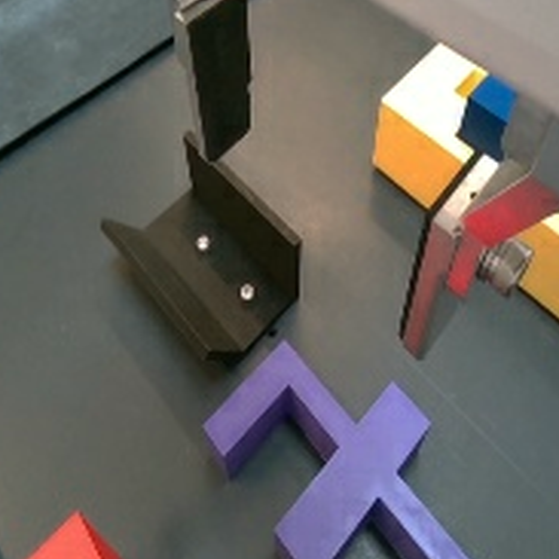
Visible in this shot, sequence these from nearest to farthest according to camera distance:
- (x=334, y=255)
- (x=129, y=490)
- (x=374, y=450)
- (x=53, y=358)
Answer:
(x=374, y=450) → (x=129, y=490) → (x=53, y=358) → (x=334, y=255)

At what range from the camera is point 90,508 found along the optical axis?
287 mm

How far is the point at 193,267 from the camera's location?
1.195 ft

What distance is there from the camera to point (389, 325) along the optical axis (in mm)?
346

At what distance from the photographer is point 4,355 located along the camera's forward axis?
13.34 inches

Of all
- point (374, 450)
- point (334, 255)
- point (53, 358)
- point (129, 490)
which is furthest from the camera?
point (334, 255)

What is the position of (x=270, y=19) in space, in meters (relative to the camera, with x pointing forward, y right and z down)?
(0.528, -0.010, -0.210)

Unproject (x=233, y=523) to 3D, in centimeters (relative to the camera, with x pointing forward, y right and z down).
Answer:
(28.2, -2.8, 11.1)

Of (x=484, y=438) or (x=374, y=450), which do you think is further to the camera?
(x=484, y=438)

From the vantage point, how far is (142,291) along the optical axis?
0.362 meters

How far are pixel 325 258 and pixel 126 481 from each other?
0.188 meters

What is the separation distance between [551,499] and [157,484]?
245 millimetres

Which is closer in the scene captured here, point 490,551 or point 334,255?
point 490,551

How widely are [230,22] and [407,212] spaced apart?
26.5cm

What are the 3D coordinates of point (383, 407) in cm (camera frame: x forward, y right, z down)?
(28.3, 6.3, 5.8)

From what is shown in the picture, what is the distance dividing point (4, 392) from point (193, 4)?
0.869 feet

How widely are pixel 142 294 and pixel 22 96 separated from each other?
0.639 feet

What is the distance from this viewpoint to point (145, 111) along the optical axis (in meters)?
0.460

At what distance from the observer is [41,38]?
1.454ft

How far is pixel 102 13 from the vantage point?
469 millimetres

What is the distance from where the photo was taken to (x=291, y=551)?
245mm

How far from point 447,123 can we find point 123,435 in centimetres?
28.9

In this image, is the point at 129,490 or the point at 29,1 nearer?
the point at 129,490
